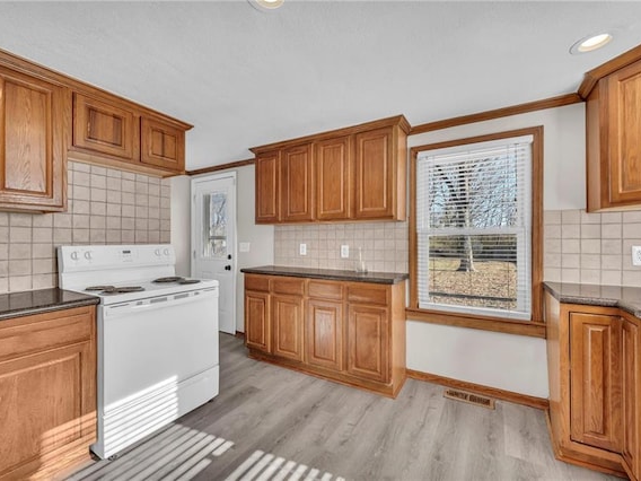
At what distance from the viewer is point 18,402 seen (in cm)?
150

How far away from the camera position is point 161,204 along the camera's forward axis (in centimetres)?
288

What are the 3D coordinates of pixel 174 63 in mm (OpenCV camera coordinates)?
(-852, -1030, 1770)

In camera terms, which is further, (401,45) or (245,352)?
(245,352)

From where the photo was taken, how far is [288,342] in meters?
2.93

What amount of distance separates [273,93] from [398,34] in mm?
949

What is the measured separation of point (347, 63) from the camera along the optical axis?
5.83ft

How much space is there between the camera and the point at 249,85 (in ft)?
6.65

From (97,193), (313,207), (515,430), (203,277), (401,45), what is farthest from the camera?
(203,277)

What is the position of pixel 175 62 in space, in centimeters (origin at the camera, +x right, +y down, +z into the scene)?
(-84, -103, 176)

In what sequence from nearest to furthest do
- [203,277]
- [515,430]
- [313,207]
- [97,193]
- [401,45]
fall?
[401,45] → [515,430] → [97,193] → [313,207] → [203,277]

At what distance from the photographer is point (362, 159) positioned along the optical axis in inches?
108

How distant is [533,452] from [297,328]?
189 cm

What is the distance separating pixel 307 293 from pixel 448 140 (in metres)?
1.86

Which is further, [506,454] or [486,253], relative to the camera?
[486,253]

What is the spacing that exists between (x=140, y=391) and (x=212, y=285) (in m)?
0.82

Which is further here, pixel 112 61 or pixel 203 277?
pixel 203 277

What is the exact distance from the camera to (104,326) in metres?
1.74

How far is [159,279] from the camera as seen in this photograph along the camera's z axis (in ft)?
8.17

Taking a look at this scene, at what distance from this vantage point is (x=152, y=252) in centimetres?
263

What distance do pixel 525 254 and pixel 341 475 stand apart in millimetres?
2048

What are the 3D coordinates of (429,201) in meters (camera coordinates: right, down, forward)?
(1.00, -0.36, 2.79)

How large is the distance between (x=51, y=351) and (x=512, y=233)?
3.15 m
